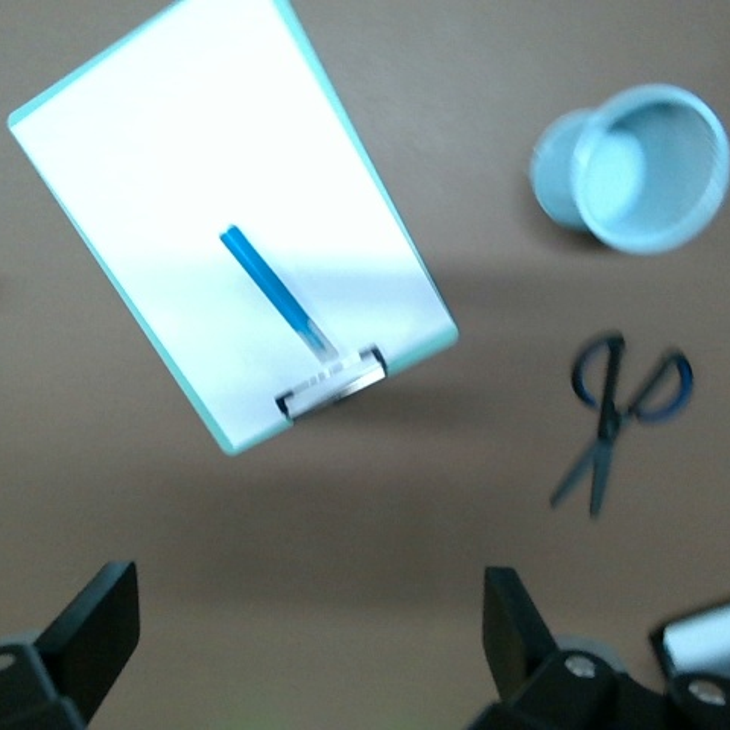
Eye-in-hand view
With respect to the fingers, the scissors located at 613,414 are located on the right.
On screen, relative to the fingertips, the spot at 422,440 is higher.
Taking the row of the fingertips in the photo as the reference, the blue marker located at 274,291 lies above it.
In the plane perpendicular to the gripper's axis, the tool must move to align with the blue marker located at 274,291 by 5 centimetres left and 8 centimetres up.
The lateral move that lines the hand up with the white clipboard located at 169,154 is 12 centimetres left.
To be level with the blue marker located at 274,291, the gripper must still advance 30 centimetres.
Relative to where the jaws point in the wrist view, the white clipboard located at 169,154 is 19 centimetres up.
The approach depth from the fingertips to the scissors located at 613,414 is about 32 centimetres.
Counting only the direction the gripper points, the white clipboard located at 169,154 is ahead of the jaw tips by 30 centimetres.
